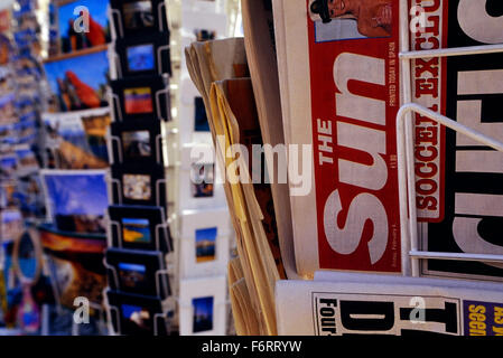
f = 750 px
Compared to 9 cm, is the postcard at pixel (76, 199) wider? Reply YES or NO. -> YES.
